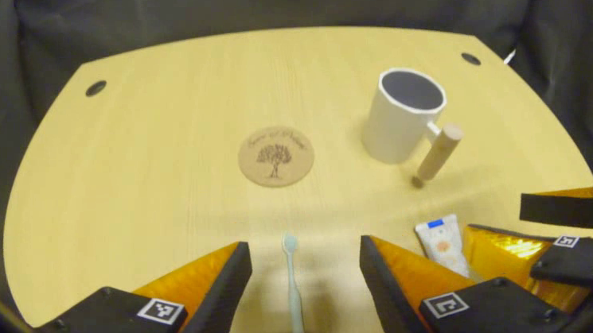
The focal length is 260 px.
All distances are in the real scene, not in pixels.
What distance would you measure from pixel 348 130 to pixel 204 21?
49.5cm

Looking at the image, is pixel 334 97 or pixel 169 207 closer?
pixel 169 207

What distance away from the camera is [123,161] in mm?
309

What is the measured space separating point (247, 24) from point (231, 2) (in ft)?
0.263

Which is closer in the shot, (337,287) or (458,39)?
(337,287)

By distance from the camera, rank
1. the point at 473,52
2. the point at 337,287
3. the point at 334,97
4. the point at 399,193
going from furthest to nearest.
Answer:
the point at 473,52 → the point at 334,97 → the point at 399,193 → the point at 337,287

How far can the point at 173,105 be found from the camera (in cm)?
37.8

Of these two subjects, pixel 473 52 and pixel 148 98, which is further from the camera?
pixel 473 52

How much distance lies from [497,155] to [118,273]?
1.806 ft

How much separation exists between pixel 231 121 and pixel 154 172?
0.458ft

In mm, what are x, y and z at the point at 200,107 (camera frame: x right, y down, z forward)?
(-155, -103, 375)

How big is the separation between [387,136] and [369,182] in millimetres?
69

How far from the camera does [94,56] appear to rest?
1.716ft

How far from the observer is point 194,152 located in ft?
1.060

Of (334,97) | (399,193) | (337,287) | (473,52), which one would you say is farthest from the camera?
(473,52)

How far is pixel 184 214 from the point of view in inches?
10.57

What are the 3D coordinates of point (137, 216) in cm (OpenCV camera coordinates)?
(-19.1, 7.5, 26.1)

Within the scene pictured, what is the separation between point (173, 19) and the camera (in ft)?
1.605

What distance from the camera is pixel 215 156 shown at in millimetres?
320

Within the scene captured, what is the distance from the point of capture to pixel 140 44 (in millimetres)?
529

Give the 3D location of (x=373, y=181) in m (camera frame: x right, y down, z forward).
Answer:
(0.093, 0.022, 0.300)

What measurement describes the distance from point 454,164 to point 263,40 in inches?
18.64

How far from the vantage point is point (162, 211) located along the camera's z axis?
0.883ft
